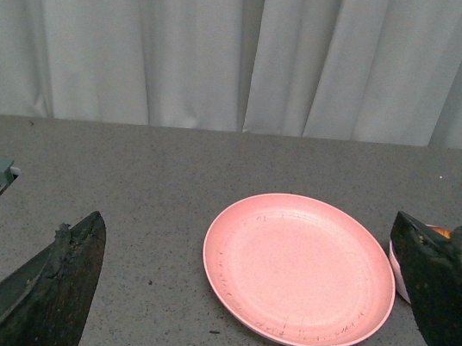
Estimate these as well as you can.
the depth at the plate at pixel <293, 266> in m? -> 0.428 m
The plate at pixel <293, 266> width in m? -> 0.220 m
